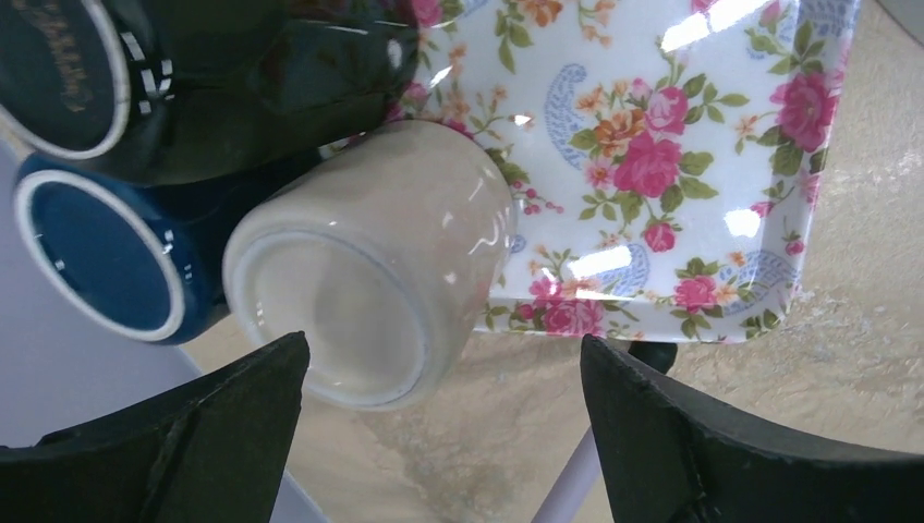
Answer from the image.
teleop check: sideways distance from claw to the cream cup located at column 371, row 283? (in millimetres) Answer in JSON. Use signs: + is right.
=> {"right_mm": -21}
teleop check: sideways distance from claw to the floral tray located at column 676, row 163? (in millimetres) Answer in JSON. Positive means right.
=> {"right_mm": 88}
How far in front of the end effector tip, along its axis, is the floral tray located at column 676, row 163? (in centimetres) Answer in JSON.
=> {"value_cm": 6.7}
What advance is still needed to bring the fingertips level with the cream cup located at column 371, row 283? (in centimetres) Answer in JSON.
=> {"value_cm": 0.6}
